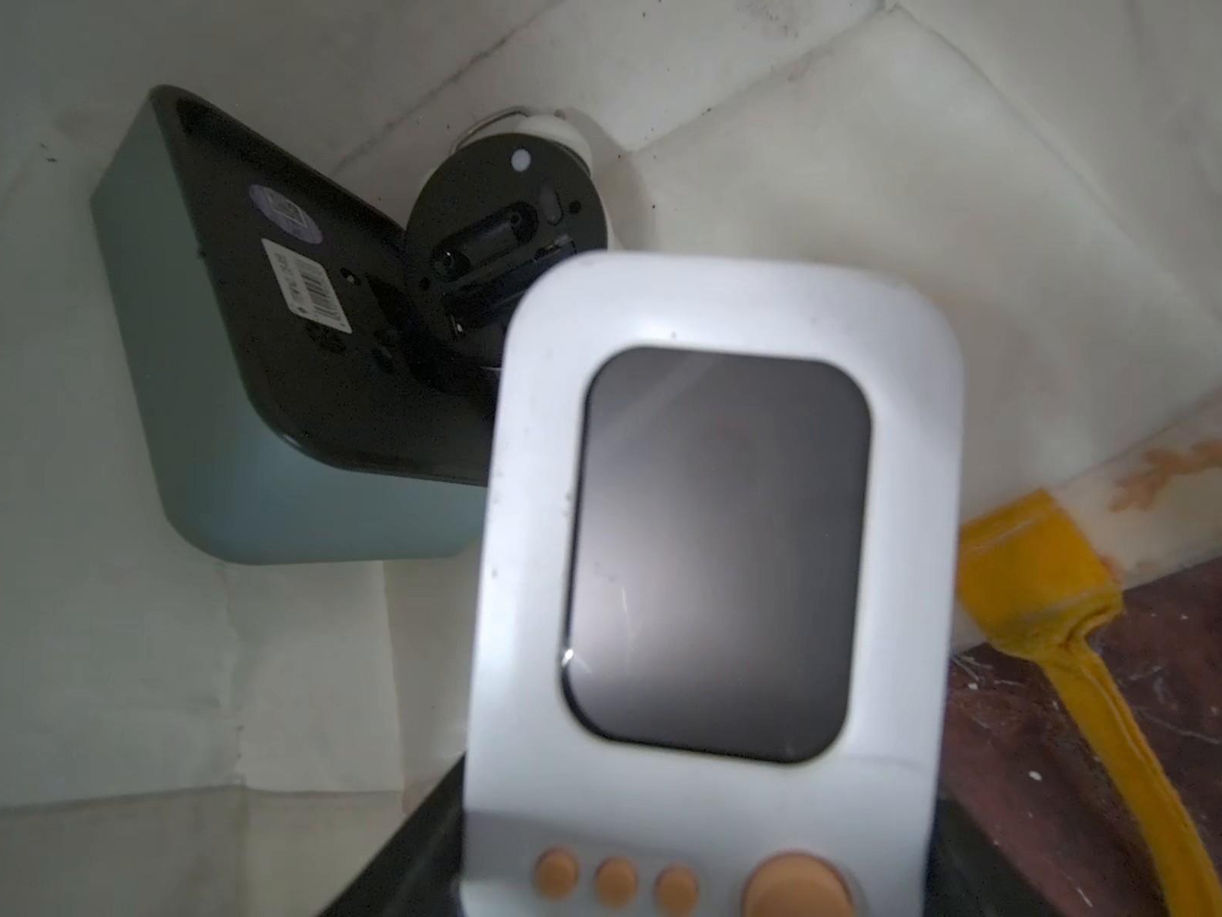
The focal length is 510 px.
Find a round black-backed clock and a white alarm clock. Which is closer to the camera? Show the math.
Round black-backed clock: pixel (507, 229), depth ≈ 18.6 cm
White alarm clock: pixel (721, 554), depth ≈ 7.2 cm
Comparison: 7.2 < 18.6
Closer to the camera: white alarm clock
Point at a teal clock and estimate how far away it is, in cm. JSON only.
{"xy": [206, 445], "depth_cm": 13.3}
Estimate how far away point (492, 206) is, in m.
0.19
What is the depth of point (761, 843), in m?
0.07
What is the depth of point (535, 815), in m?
0.07
